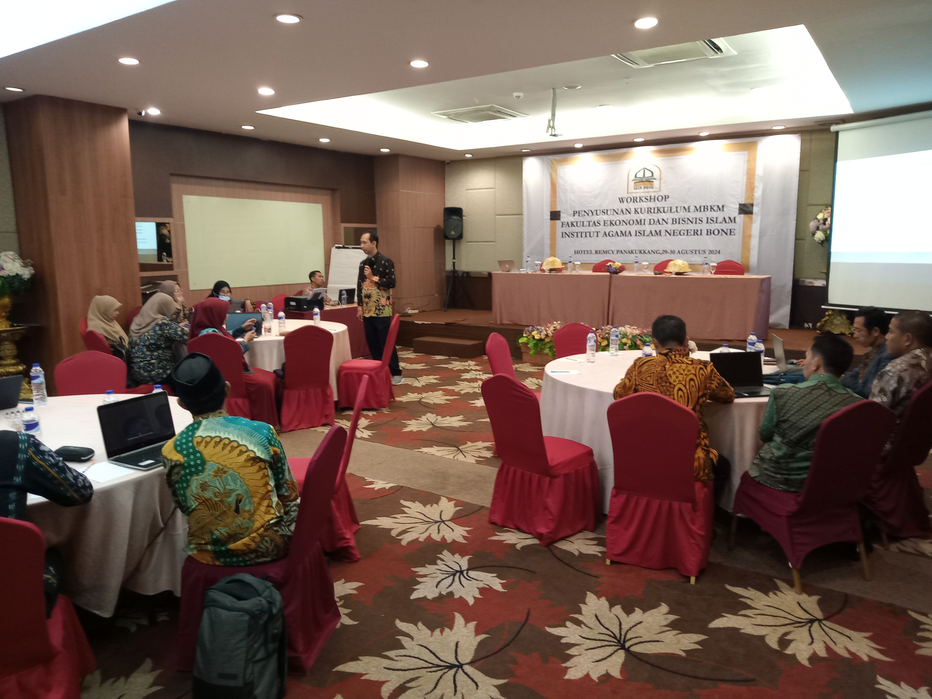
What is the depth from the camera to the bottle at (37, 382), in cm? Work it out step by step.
Opposite edges: (35, 363), (41, 406)
Actual size parallel to the image plane ≈ 23.3 cm
Size in the image = √((41 − 35)² + (406 − 363)²) = 43 px
Focal length ≈ 750 px
Distance from the camera = focal length × actual size ÷ size in the image = 750 × 23.3 ÷ 43 = 406.4 cm
